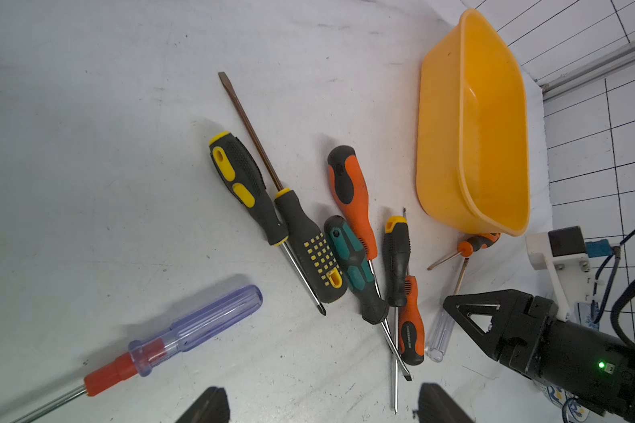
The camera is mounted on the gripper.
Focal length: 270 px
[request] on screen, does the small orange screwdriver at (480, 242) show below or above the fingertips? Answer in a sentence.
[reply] In the shot, the small orange screwdriver at (480, 242) is above the fingertips.
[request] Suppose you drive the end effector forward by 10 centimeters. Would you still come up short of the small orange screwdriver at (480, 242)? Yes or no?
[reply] yes
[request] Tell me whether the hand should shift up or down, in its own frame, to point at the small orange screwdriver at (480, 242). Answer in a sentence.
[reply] To aim directly at the small orange screwdriver at (480, 242), the end effector must shift, in its own frame, down.
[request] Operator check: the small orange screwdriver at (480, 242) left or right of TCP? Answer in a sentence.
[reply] Horizontally, the small orange screwdriver at (480, 242) is offset from the gripper to the right.
